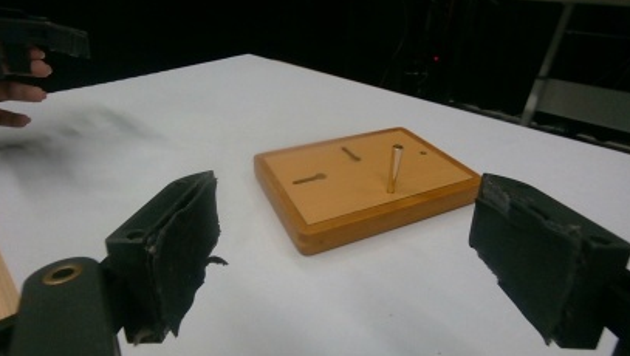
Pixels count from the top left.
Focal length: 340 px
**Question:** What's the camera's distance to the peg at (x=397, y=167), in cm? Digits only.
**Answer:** 26

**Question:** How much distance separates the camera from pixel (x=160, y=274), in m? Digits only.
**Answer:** 0.06

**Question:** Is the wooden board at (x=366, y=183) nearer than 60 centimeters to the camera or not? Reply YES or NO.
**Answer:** YES

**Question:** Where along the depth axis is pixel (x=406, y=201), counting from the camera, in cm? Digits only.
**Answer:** 26

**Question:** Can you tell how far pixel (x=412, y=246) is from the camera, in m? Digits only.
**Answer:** 0.25

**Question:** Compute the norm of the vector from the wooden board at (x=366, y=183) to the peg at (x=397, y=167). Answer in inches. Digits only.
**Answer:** 1

